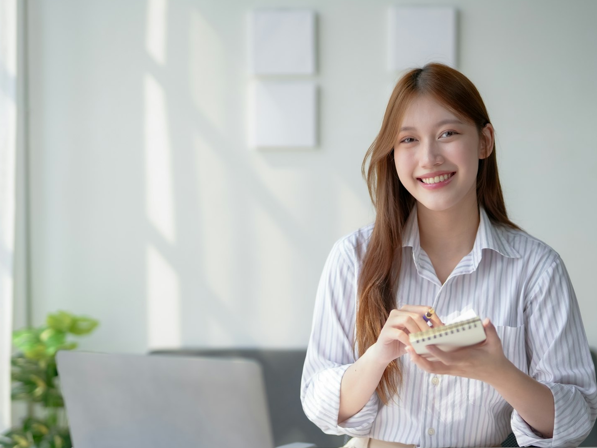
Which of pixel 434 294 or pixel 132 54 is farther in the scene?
pixel 132 54

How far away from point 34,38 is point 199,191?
89cm

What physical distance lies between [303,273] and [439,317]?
1.22m

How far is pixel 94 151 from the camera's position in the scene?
2.72 metres

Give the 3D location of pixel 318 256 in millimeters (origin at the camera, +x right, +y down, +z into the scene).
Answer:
(80, 128, 2648)

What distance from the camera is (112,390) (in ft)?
2.80

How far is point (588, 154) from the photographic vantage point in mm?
2565

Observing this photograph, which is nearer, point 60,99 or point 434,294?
point 434,294

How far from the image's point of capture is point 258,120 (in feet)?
8.69

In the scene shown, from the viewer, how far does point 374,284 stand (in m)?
1.45

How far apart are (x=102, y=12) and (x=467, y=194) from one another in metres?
1.84

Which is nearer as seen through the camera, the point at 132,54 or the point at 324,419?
the point at 324,419

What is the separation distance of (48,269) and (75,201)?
0.96 feet

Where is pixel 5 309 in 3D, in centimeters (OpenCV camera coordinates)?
(-105, 31, 247)

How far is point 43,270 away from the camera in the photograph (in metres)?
2.73

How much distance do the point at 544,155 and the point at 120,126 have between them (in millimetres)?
1673

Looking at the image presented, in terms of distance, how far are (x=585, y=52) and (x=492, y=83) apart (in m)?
0.38

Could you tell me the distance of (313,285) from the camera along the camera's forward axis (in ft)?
8.70

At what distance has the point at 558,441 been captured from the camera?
1180mm

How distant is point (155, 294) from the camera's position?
106 inches

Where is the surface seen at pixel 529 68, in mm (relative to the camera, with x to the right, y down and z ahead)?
(901, -605, 2585)
